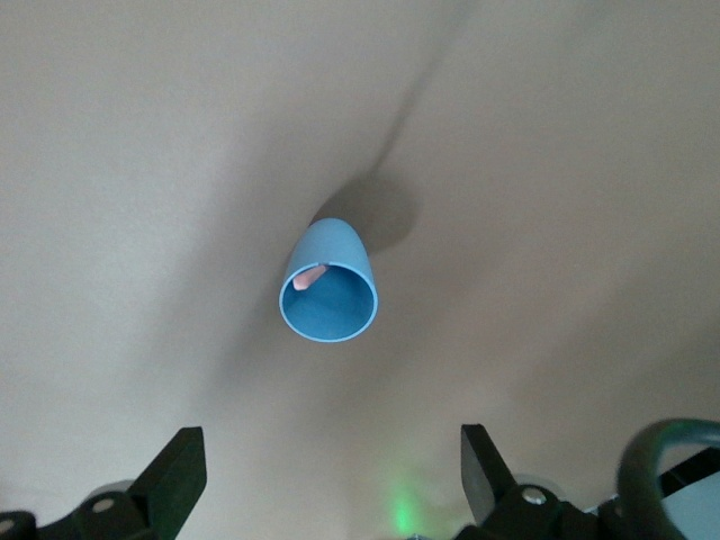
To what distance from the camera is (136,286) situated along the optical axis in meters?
0.446

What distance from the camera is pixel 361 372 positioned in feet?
1.728

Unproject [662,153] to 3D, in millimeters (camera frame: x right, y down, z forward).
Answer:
(275, -109, 397)

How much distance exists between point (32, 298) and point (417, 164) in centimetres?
41.7

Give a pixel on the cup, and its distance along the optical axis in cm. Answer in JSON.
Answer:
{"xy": [327, 284], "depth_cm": 41.3}

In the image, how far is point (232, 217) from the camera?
0.410 meters

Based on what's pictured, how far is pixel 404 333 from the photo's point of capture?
0.497m

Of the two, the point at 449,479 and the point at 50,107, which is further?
the point at 449,479

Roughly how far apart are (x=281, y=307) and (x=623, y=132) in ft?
1.101

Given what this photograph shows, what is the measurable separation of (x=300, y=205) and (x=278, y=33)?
0.468ft

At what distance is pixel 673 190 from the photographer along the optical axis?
418mm

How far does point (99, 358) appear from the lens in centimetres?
49.6

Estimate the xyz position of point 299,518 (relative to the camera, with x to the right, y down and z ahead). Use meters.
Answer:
(-0.101, 0.398, 0.698)

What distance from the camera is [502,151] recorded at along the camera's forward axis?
1.275 feet

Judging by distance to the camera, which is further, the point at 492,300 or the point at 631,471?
the point at 492,300

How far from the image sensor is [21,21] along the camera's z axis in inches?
12.50

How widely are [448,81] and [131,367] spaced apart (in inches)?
18.06

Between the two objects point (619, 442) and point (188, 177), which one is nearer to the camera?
point (188, 177)
